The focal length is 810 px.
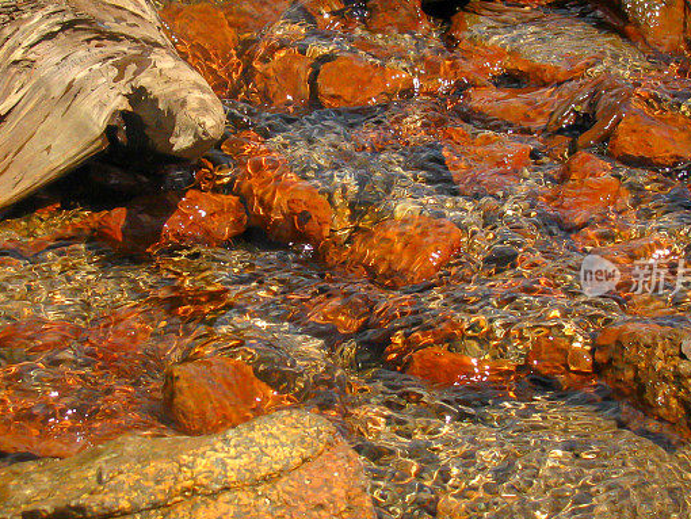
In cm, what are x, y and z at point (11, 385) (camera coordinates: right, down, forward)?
(-121, 46, 290)

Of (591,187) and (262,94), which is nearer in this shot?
(591,187)

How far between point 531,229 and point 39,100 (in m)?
2.35

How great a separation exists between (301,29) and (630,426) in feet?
11.0

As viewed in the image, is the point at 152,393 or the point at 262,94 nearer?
the point at 152,393

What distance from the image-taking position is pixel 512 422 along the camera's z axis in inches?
112

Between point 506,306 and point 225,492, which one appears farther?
point 506,306

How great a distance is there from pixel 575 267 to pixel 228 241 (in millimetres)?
1584

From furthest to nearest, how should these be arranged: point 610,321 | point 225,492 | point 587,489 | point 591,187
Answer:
1. point 591,187
2. point 610,321
3. point 587,489
4. point 225,492

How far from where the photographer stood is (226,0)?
5599 millimetres

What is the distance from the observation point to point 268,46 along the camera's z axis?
4960 millimetres

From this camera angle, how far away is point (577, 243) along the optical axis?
3.69m

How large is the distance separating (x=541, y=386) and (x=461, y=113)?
2.08 m

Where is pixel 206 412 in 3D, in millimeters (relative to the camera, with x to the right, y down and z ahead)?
(-473, 521, 2733)

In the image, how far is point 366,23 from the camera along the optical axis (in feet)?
17.5

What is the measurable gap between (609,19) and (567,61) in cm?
65

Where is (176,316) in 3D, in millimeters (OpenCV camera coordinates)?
(-691, 233, 3295)

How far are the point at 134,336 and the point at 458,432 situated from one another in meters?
1.31

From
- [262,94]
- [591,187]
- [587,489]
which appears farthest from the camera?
[262,94]

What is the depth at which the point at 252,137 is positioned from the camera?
4.35 m

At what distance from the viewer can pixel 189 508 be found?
2.12 m

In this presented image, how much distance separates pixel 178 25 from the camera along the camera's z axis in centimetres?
517

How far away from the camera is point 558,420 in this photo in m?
2.86
